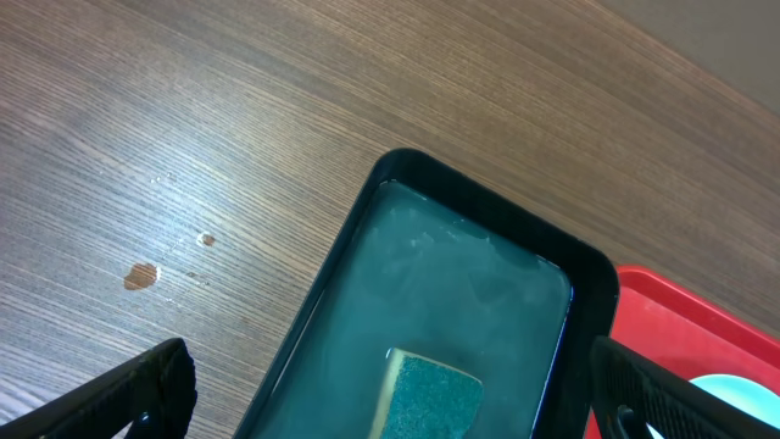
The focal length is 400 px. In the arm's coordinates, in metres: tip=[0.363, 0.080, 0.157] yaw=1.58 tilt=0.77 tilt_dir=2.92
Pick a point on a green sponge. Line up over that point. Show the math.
Green sponge: at (432, 394)
Spot straight below the gripper: (330, 344)
Gap right in the image: about 0.058 m
Gap up in the image: about -0.028 m
Image right, in the arm's axes = (cos(yaw), sin(yaw)) = (cos(1.58), sin(1.58)) = (-0.009, 1.000)
Image up, in the arm's axes = (-sin(yaw), cos(yaw)) = (-1.000, -0.009)
Move = gap right * image right + gap up * image up = 0.058 * (-0.009, 1.000) + (-0.028) * (-1.000, -0.009) = (0.027, 0.058) m
New position = tip + move = (0.363, 0.080) + (0.027, 0.058) = (0.390, 0.138) m
Length of the move = sqrt(0.027^2 + 0.058^2) = 0.064 m
Already lined up (within 0.02 m)? 0.064 >= 0.02, so no
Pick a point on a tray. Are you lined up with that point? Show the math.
Tray: at (673, 327)
Spot straight below the gripper: (330, 344)
Gap right in the image: about 0.271 m
Gap up in the image: about 0.014 m
Image right, in the arm's axes = (cos(yaw), sin(yaw)) = (cos(1.58), sin(1.58)) = (-0.009, 1.000)
Image up, in the arm's axes = (-sin(yaw), cos(yaw)) = (-1.000, -0.009)
Move = gap right * image right + gap up * image up = 0.271 * (-0.009, 1.000) + 0.014 * (-1.000, -0.009) = (-0.016, 0.271) m
New position = tip + move = (0.363, 0.080) + (-0.016, 0.271) = (0.347, 0.351) m
Length of the move = sqrt((-0.016)^2 + 0.271^2) = 0.271 m
Lined up (within 0.02 m)? 0.271 >= 0.02, so no
